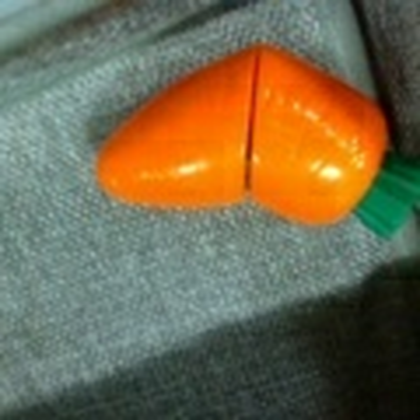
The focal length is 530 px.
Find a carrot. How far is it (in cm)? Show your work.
Pixel: (309, 145)
Opposite edges: (132, 116), (386, 147)
Apparent span = √((386 − 132)² + (147 − 116)²) = 256 px
True span ≈ 5.8 cm
Distance from the camera = focal length × true span / apparent span = 530 × 5.8 / 256 = 12.0 cm
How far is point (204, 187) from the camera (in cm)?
12.2
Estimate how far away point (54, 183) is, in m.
0.15
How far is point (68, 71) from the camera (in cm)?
13.7
